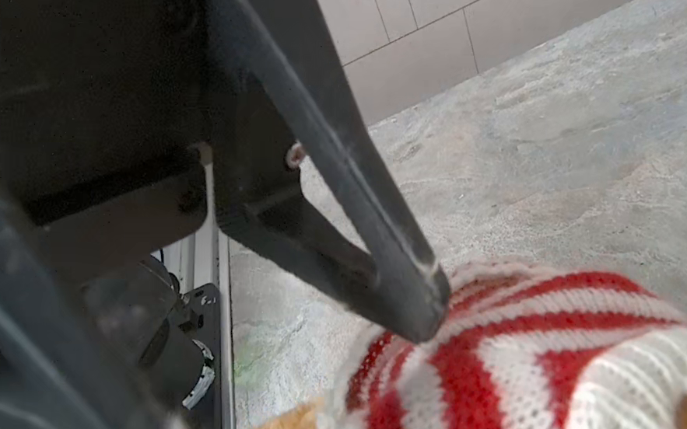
depth to the sweater near (x=492, y=414)	8.4 cm
depth to point (x=422, y=395)	9.1 cm
camera depth of point (x=416, y=275)	8.9 cm
camera-to-point (x=324, y=151) distance	9.7 cm
